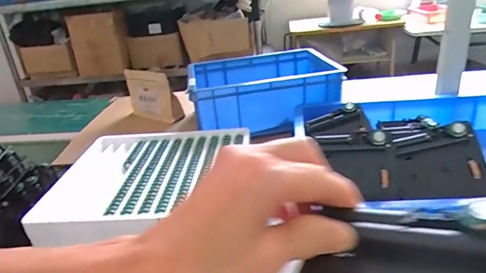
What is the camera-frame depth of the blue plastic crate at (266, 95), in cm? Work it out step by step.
Opposite edges: (188, 92), (346, 70)
Physical size parallel to the image plane ≈ 39.0 cm
Size in the image = √((346 - 188)² + (92 - 70)²) = 160 px
Focal length ≈ 370 px
Distance = focal length · physical size / size in the image = 370 · 39.0 / 160 = 90.2 cm
